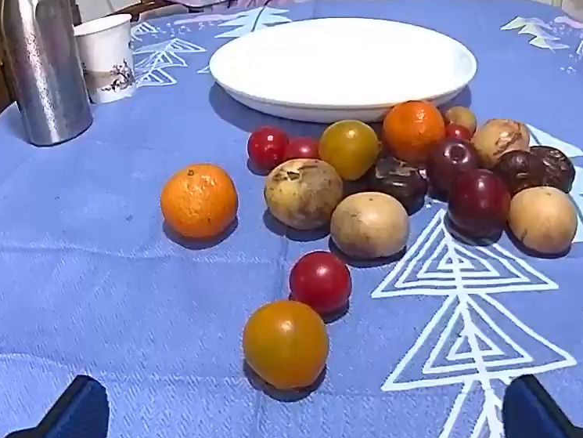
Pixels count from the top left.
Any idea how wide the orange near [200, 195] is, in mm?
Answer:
My estimate is 45 millimeters.
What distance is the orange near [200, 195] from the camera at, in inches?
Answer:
Roughly 10.7 inches.
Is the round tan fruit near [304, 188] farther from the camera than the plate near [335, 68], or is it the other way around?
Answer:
I think the plate.
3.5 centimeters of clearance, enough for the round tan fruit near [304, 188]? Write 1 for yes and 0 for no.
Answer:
0
